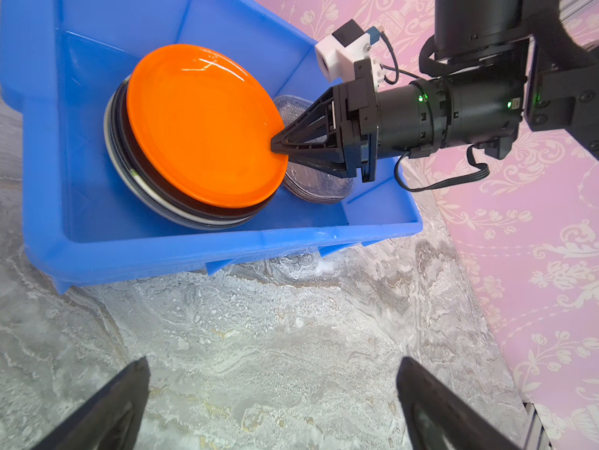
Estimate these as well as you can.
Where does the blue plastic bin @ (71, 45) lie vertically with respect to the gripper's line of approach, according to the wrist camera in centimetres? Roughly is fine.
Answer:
up by 12 cm
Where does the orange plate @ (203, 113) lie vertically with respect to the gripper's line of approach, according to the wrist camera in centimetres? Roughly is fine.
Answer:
up by 7 cm
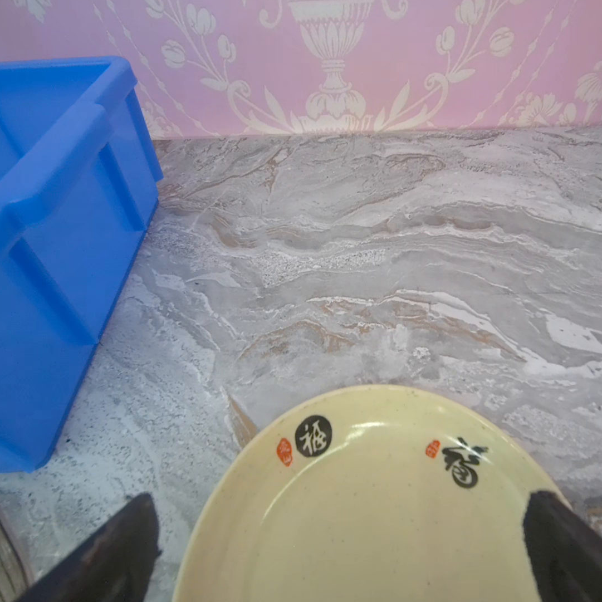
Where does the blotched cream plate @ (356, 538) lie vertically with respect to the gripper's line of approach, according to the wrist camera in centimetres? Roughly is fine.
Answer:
down by 7 cm
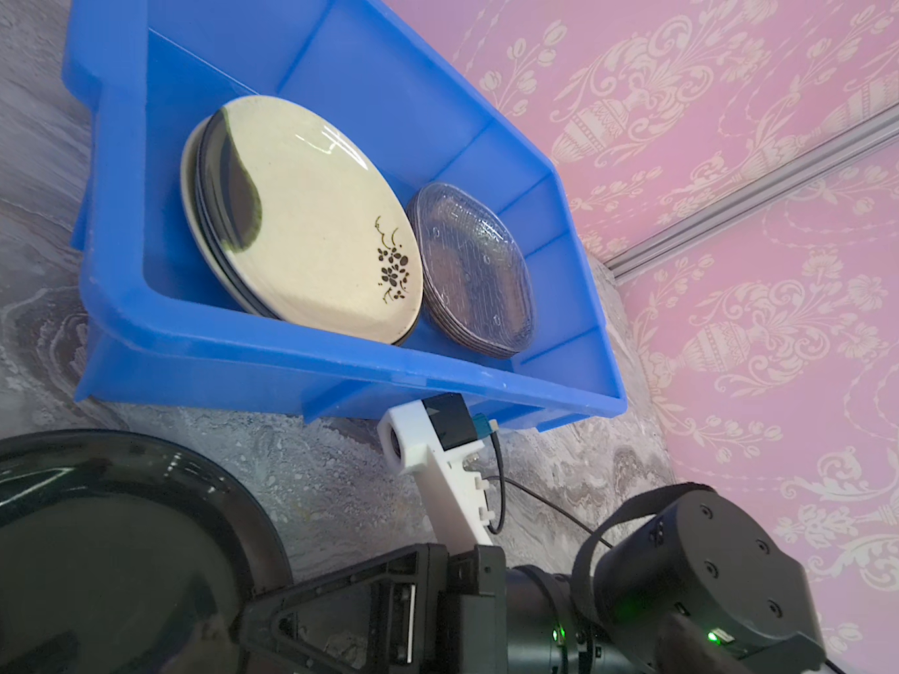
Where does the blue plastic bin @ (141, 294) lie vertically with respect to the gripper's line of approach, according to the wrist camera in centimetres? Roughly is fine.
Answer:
up by 6 cm
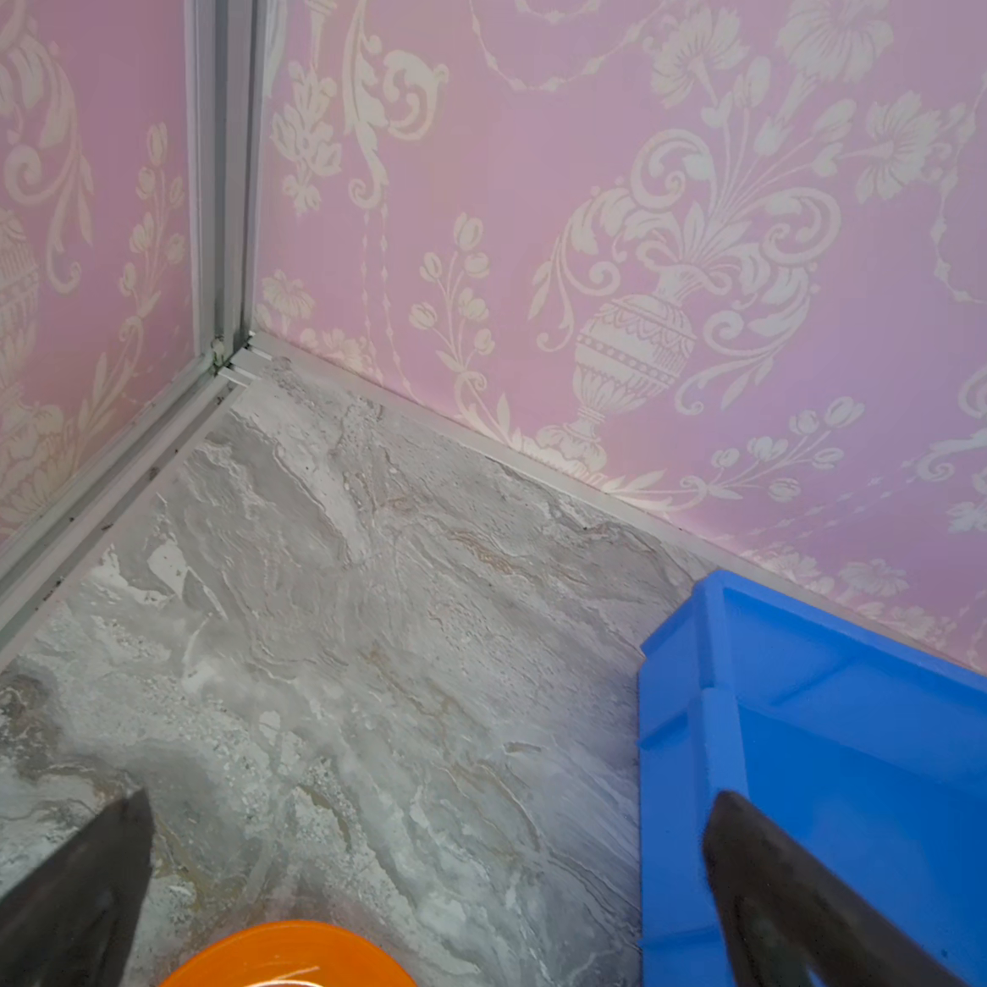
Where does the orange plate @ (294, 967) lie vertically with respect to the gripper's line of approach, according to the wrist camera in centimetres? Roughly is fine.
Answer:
down by 19 cm
